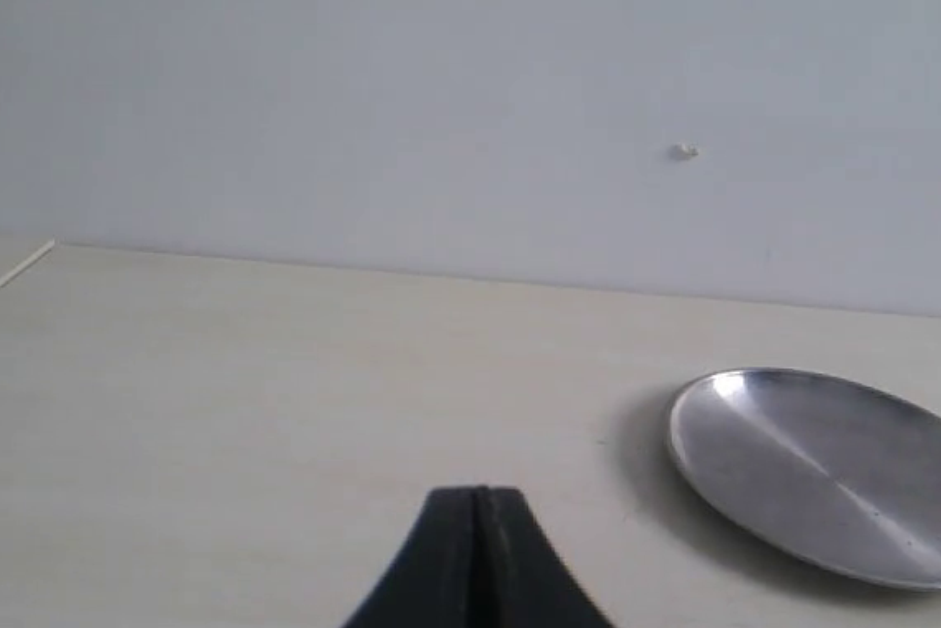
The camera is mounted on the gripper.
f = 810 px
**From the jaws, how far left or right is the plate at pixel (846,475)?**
About 22.1 centimetres to the right.

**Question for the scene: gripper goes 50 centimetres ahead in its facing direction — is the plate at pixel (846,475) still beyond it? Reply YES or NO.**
NO

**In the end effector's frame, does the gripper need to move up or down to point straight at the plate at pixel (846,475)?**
Move the gripper down.

